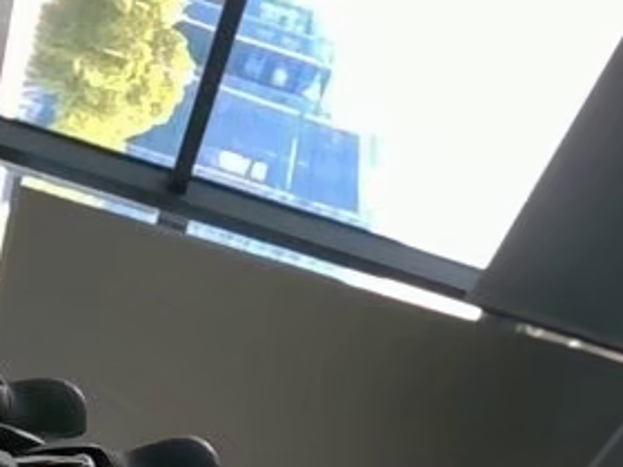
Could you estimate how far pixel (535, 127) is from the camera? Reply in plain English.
The image puts pixel (535, 127) at a depth of 9.9 ft.
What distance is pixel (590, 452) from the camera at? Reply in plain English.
Judging by eye, pixel (590, 452) is 11.2 ft from the camera.
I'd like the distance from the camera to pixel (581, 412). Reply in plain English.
Pixel (581, 412) appears at a camera distance of 10.9 ft.
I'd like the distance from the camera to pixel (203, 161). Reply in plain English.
Pixel (203, 161) lies at roughly 10.0 ft from the camera.
